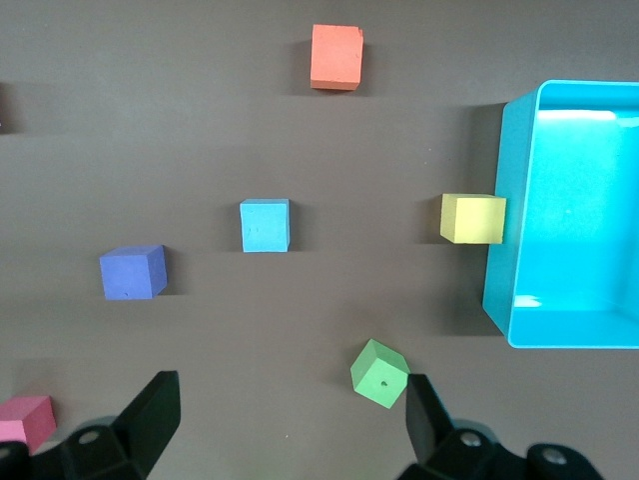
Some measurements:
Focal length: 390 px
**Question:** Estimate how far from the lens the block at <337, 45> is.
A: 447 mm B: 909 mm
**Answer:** A

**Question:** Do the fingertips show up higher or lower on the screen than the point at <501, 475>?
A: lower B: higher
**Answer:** B

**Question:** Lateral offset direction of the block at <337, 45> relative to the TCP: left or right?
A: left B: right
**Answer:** B

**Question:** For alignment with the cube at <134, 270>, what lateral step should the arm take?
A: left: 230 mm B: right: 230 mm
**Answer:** A

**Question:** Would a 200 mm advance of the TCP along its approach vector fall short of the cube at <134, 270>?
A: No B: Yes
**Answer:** B

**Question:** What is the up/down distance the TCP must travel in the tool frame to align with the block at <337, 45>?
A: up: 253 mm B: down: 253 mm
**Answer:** A

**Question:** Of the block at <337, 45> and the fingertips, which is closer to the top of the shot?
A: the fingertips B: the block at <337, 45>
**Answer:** B

